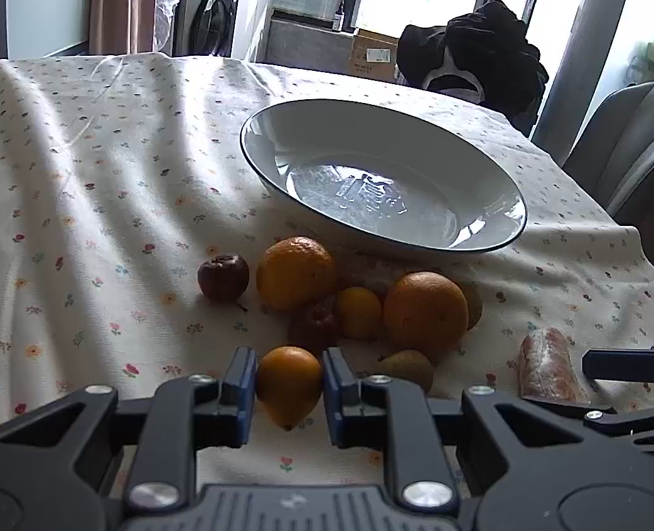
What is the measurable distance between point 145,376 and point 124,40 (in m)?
1.229

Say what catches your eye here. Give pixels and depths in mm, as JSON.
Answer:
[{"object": "small orange fruit", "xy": [289, 385], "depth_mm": 128}]

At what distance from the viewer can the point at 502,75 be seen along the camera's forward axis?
116.0 centimetres

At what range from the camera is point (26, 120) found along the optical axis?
1.022 feet

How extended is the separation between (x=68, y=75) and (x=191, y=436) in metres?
0.506

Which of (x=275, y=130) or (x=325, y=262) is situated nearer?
(x=325, y=262)

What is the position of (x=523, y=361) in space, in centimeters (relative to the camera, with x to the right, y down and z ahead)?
(10.8, 5.3, 23.6)

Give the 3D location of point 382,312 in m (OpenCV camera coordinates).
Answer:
(0.027, 0.023, 0.225)

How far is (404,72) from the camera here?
49.43 inches

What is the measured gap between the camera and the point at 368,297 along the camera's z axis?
22.7 cm

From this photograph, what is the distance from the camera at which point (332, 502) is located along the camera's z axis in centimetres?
6.0

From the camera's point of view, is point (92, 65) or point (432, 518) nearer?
point (432, 518)

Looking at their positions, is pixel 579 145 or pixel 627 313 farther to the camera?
pixel 579 145

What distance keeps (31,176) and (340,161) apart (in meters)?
0.234

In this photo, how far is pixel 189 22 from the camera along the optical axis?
5.077 feet

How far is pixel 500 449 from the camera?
7.2 centimetres

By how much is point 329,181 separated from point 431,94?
0.360 m

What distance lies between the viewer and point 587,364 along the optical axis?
24.3 cm
